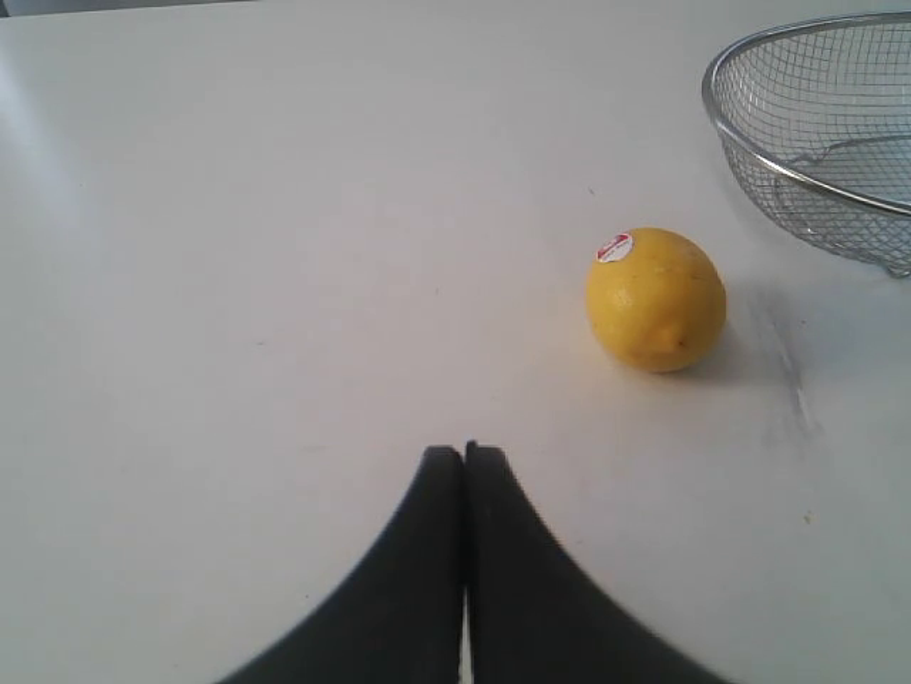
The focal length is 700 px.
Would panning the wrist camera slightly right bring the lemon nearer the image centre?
yes
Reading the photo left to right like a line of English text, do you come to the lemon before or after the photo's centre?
after
